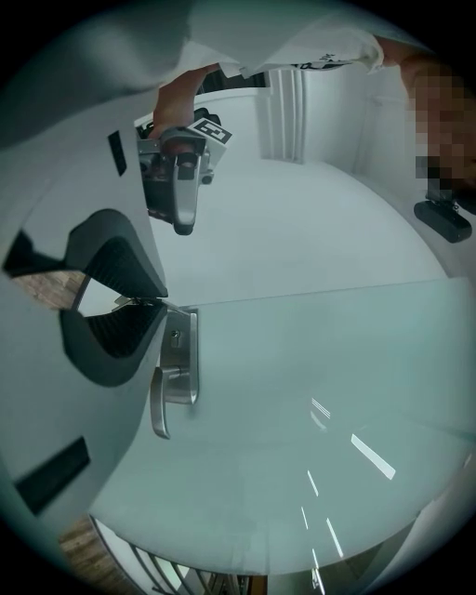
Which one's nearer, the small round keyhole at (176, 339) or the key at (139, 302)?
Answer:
the key
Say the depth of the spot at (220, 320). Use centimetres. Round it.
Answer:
26 cm
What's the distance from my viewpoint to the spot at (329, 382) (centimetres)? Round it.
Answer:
20 cm
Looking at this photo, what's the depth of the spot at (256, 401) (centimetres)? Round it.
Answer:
21 cm
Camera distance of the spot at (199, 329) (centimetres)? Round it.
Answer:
26 cm
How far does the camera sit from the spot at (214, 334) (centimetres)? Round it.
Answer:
25 cm
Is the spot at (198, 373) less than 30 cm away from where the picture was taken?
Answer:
yep
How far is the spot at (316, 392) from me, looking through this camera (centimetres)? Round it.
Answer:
20 cm
